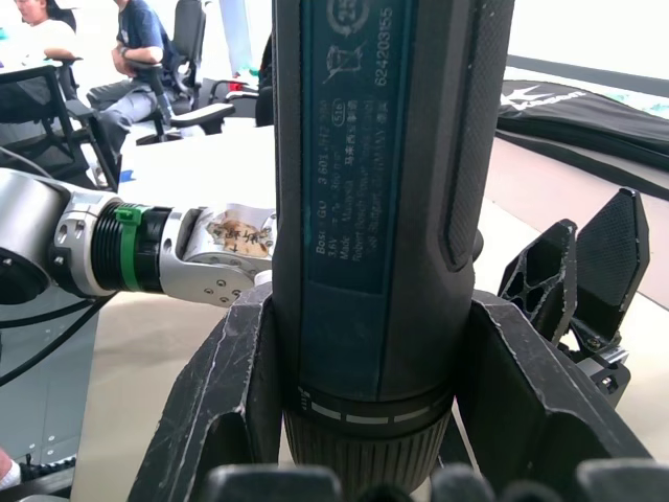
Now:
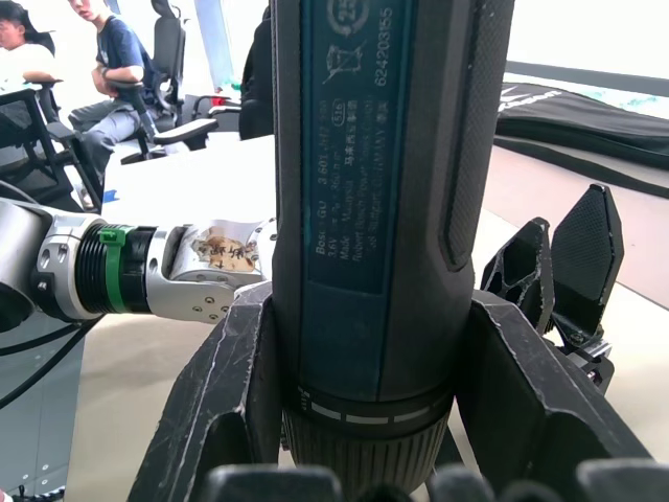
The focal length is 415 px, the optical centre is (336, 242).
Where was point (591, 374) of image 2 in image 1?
[606, 380]
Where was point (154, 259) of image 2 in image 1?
[168, 240]
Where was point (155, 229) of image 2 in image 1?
[170, 210]
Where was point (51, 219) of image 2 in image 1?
[70, 195]
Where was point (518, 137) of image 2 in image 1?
[540, 137]
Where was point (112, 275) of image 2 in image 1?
[127, 253]
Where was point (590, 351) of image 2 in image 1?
[606, 357]
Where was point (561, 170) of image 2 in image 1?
[581, 173]
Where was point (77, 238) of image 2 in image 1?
[94, 216]
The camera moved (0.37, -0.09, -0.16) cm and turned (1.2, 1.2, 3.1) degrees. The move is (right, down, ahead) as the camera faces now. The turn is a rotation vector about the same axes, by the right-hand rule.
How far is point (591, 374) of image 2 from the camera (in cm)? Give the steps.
Match in image 1: (606, 380)
Lens distortion: small
With the camera's turn undone = (606, 380) rotated by (-1.2, -1.2, -3.1) degrees = (603, 373)
Disparity in x = 603 - 591 = 12 px
Pixels from centre = 603 - 336 = 267 px
Depth = (focal length * move right - pixels from centre * move ahead) / disparity = (415 * 0.37 - 267 * (-0.16)) / 12 = (153.55 - (-42.72)) / 12 = 196.27 / 12 = 16.4 cm
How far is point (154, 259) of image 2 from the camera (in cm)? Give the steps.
Match in image 1: (168, 240)
Lens distortion: small
With the camera's turn undone = (168, 240) rotated by (-1.2, -1.2, -3.1) degrees = (158, 258)
Disparity in x = 158 - 154 = 4 px, too small to triangulate
Depth: about 23.5 cm
